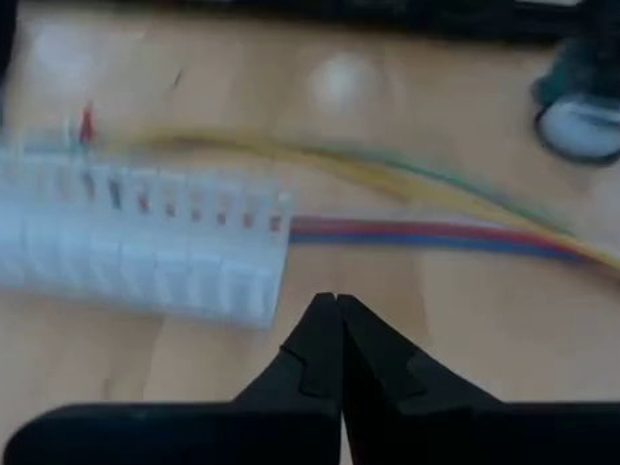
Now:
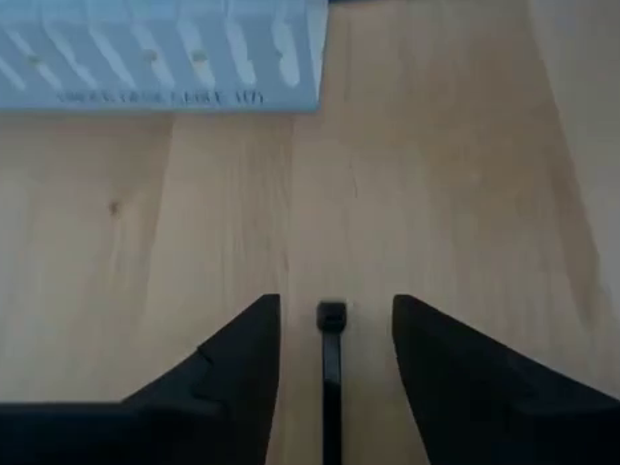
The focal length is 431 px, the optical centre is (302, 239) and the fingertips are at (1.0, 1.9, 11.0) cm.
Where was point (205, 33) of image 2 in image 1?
[203, 276]
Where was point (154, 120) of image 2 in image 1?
[148, 317]
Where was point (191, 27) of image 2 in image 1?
[194, 276]
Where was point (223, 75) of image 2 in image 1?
[209, 302]
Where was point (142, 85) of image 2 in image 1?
[147, 297]
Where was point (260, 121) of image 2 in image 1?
[228, 331]
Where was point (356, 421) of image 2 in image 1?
out of view
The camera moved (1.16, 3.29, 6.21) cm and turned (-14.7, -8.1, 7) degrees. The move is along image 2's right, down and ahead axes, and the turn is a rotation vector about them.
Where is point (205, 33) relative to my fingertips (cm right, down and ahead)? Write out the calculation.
Same point in image 1: (203, 276)
Lens distortion: small
Corrected for the turn = (203, 276) rotated by (14.7, 8.1, -7) degrees = (264, 173)
Parallax in y = 173 - 33 = 140 px
Pixels from centre = 173 - 239 = -66 px
Depth = (focal length · move down - pixels from centre · move ahead) / parallax = (431 · 3.29 - (-66) · 6.21) / 140 = (1417.99 - (-409.86)) / 140 = 1827.85 / 140 = 13.1 cm
Right of the camera = (x - centre x) · depth / focal length = (205 - 302) · 13.1 / 431 = -2.9 cm
Down from the camera = (y - centre y) · depth / focal length = (33 - 239) · 13.1 / 431 = -6.3 cm
Offset = (right, down, depth) - fingertips = (-2.9, -6.3, 13.1) - (1.0, 1.9, 11.0) = (-3.9, -8.2, 2.1) cm
Would closing now pinch that exact spot? no
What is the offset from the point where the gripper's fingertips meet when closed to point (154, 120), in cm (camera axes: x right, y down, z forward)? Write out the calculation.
Same point in image 1: (148, 317)
Lens distortion: small
Corrected for the turn = (148, 317) rotated by (14.7, 8.1, -7) degrees = (219, 218)
Parallax in y = 218 - 120 = 98 px
Pixels from centre = 218 - 239 = -21 px
Depth = (focal length · move down - pixels from centre · move ahead) / parallax = (431 · 3.29 - (-21) · 6.21) / 98 = (1417.99 - (-130.41)) / 98 = 1548.4 / 98 = 15.8 cm
Right of the camera = (x - centre x) · depth / focal length = (154 - 302) · 15.8 / 431 = -5.4 cm
Down from the camera = (y - centre y) · depth / focal length = (120 - 239) · 15.8 / 431 = -4.4 cm
Offset = (right, down, depth) - fingertips = (-5.4, -4.4, 15.8) - (1.0, 1.9, 11.0) = (-6.4, -6.3, 4.8) cm
Would closing now pinch that exact spot? no
